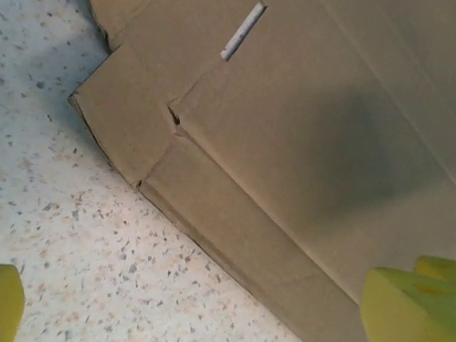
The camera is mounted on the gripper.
Say how far the tool tip is from the cardboard seen at column 318, row 157. Measure in inches.
Answer:
7.3 inches
